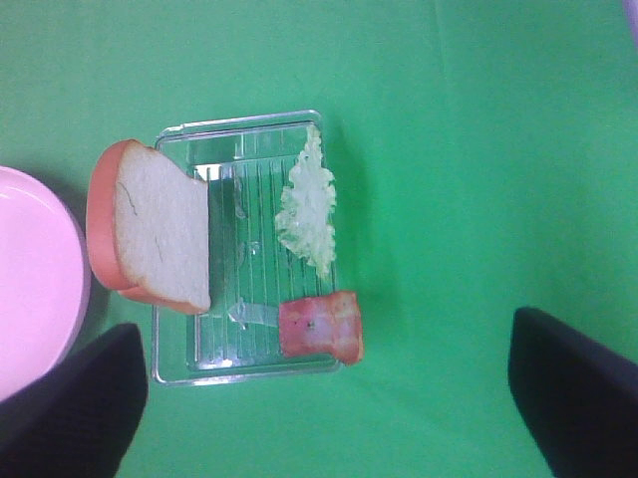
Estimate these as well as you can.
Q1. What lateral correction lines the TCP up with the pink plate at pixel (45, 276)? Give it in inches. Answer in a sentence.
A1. To be in line with the pink plate at pixel (45, 276), the fingertips should slide 8.7 in to the left.

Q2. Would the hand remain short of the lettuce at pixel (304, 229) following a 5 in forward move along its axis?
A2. Yes.

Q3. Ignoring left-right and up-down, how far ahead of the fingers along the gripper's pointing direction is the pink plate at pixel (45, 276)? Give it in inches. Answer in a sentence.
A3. In the pointing direction, the distance still to close between the jaws and the pink plate at pixel (45, 276) is 10.8 in.

